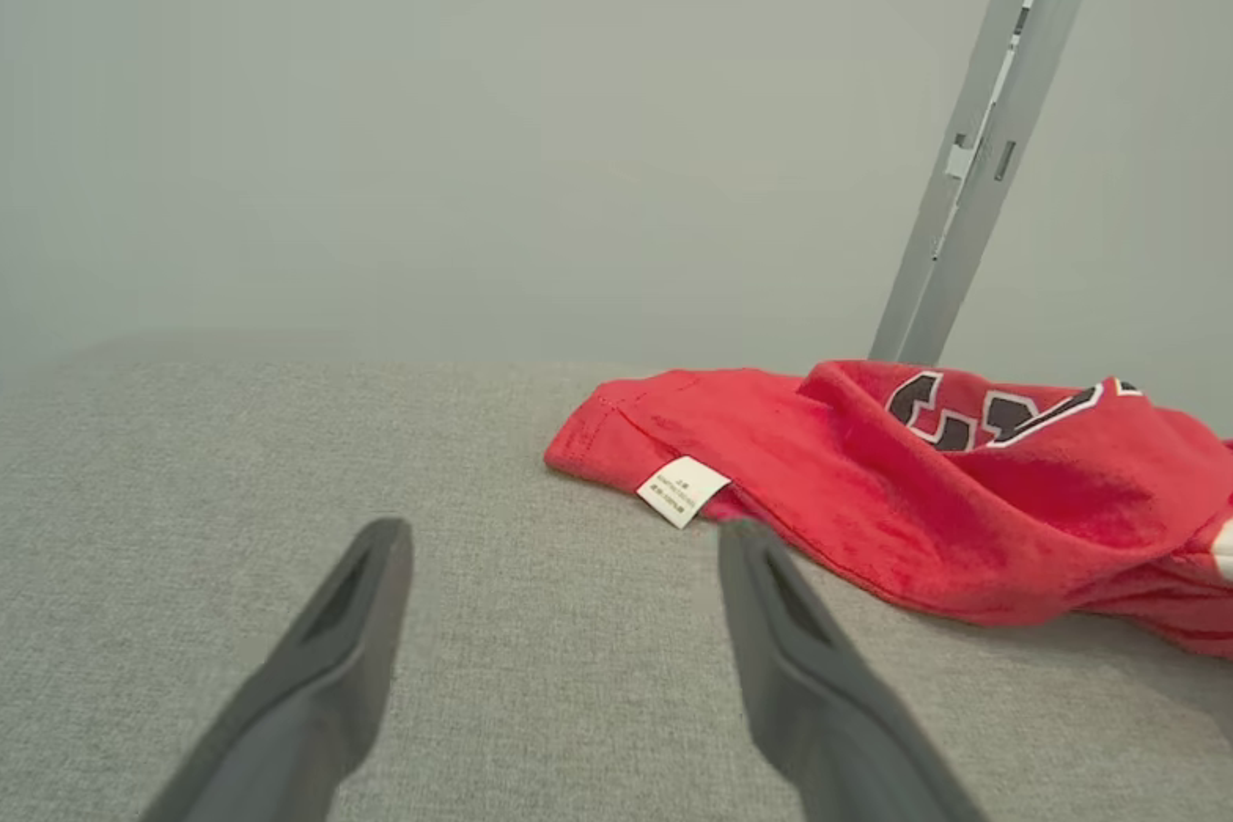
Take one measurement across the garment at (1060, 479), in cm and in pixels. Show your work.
True size ≈ 8.6 cm
Edges: (1038, 621), (1075, 390)
Size in pixels = sqrt((1075 - 1038)^2 + (621 - 390)^2) = 234 px
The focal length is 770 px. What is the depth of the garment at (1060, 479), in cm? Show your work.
Distance from the camera = focal length * true size / size in pixels = 770 * 8.6 / 234 = 28.3 cm
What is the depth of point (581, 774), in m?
0.223
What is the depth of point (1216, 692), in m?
0.272
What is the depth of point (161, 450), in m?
0.348
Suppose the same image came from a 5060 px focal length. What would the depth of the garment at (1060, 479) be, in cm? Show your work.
Distance from the camera = focal length * true size / size in pixels = 5060 * 8.6 / 234 = 186.0 cm
